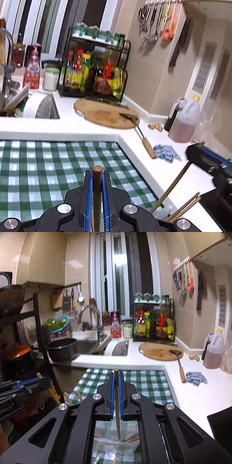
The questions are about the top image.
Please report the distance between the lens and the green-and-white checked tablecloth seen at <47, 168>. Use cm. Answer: 48.2 cm
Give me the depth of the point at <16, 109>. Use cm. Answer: 70.9 cm
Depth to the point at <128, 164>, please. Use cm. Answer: 62.8 cm
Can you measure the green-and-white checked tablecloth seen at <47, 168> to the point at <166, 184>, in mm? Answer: 373 mm
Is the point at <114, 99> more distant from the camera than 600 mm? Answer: yes
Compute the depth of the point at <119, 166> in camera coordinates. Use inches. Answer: 23.6 in
